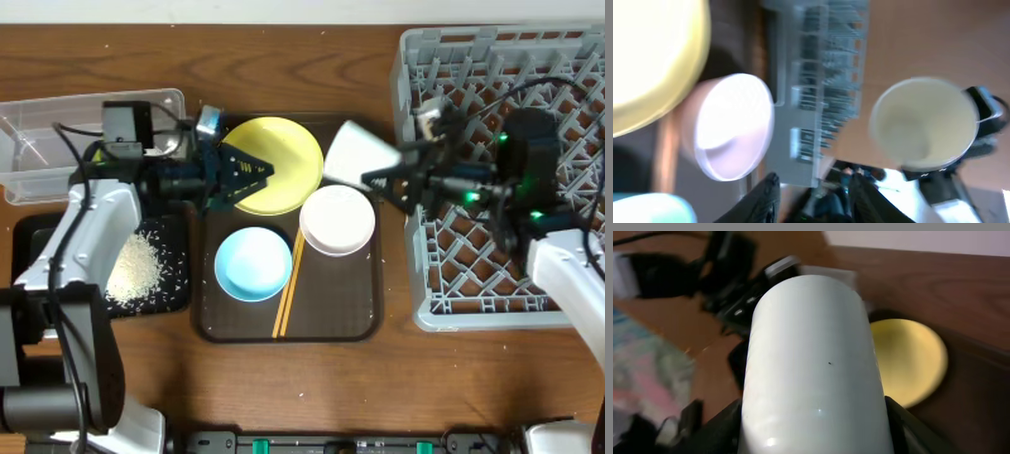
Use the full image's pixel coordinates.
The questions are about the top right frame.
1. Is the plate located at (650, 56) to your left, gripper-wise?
Yep
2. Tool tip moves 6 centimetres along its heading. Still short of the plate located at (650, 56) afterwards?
Yep
